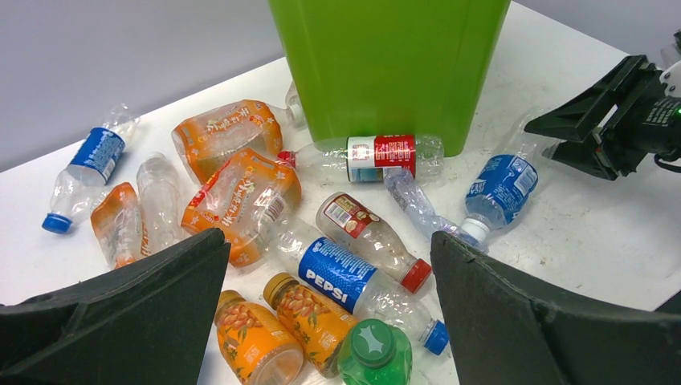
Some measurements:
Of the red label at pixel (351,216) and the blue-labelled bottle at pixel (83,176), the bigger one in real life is the blue-labelled bottle.
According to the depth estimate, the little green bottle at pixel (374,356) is 0.221 m from the camera.
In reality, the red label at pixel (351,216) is 0.038 m wide.
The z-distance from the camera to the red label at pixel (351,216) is 0.411 m.
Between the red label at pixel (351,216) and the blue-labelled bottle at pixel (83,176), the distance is 0.425 m.
